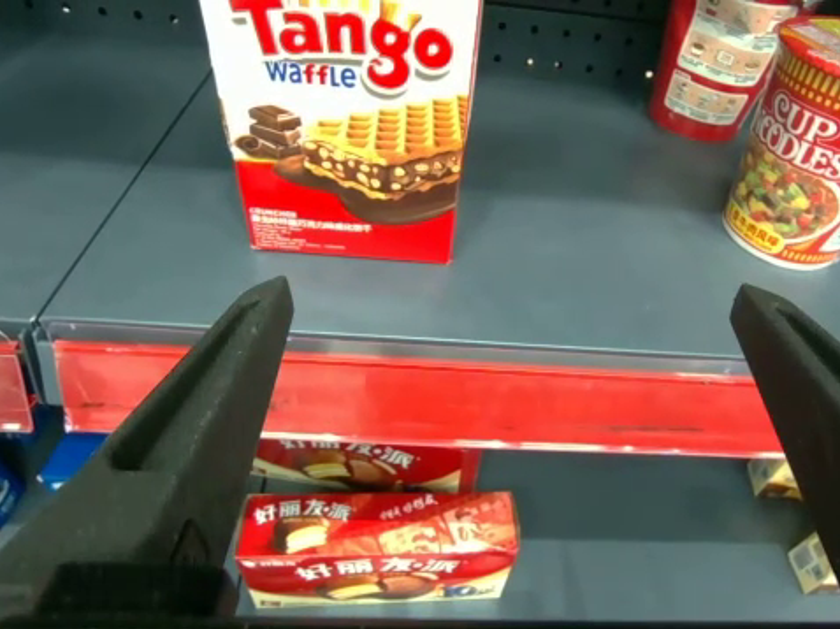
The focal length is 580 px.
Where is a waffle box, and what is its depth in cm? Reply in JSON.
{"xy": [343, 71], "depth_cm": 23.2}
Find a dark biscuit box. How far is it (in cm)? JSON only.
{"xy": [331, 464], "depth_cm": 59.4}
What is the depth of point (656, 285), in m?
0.303
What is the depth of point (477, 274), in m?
0.293
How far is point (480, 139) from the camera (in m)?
0.398
